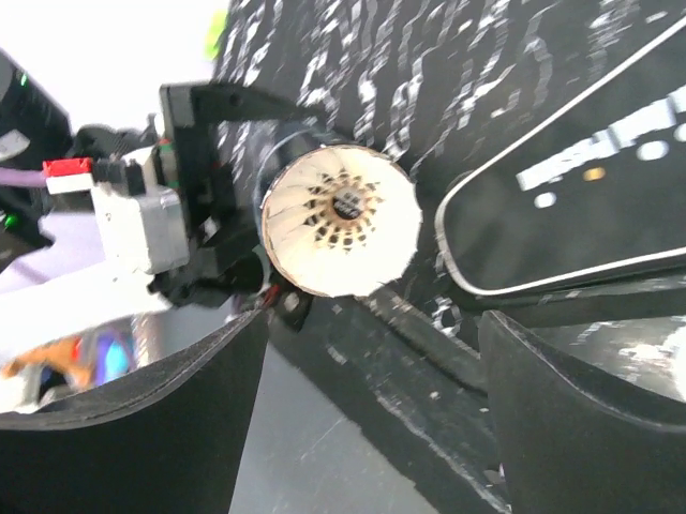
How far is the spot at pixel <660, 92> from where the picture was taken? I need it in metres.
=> 0.290
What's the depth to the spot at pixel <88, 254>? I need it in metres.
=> 0.781
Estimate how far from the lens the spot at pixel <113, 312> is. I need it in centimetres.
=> 50.2
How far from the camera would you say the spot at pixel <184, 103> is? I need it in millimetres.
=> 271
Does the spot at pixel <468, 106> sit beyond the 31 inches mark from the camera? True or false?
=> false
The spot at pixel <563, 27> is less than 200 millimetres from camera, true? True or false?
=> false
